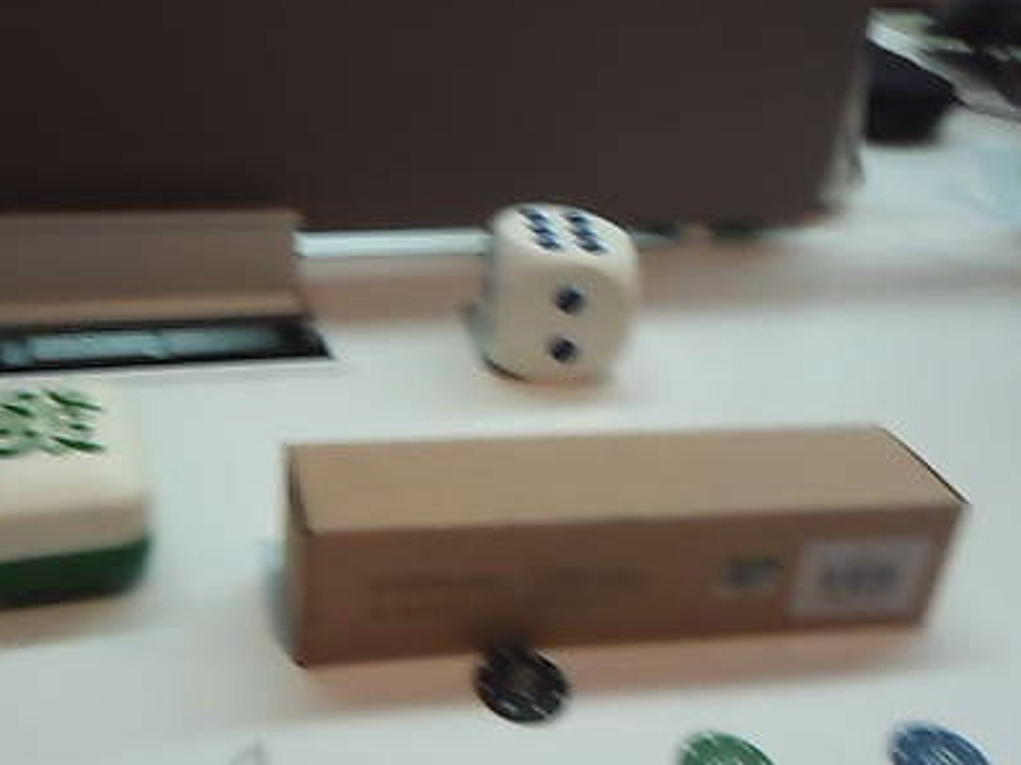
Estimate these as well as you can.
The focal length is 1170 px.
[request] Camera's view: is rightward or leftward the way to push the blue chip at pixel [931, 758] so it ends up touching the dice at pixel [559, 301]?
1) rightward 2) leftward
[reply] 2) leftward
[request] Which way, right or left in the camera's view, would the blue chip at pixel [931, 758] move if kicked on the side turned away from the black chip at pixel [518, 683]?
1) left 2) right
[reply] 1) left
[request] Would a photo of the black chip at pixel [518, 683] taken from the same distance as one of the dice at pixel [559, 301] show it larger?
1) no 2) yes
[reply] 1) no
